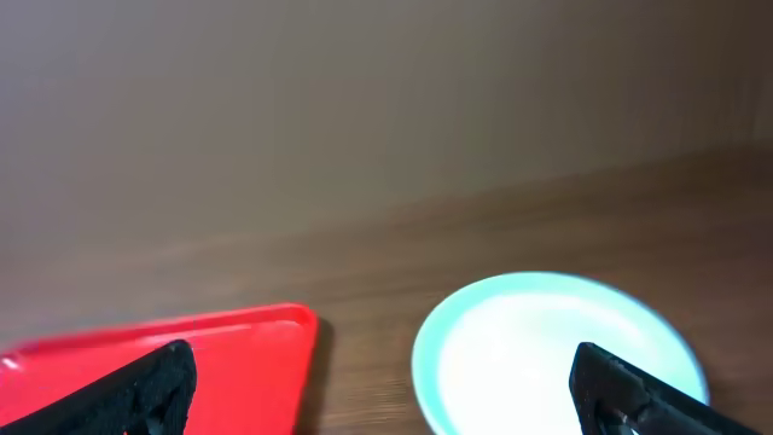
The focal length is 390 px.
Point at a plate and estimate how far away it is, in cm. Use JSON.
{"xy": [503, 332], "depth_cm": 33.0}
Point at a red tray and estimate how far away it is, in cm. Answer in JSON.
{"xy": [254, 342], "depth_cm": 39.2}
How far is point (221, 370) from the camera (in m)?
0.366
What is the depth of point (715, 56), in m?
0.527
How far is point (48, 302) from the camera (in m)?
0.560
